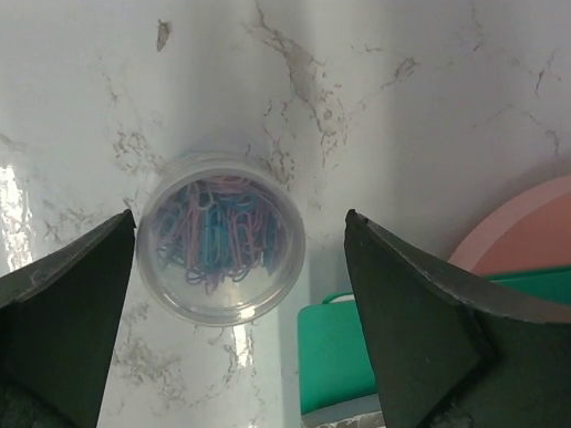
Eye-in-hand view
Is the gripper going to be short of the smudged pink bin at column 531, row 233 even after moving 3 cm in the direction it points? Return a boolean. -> False
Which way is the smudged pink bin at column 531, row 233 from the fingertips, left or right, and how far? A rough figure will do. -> Maybe 5 in right.
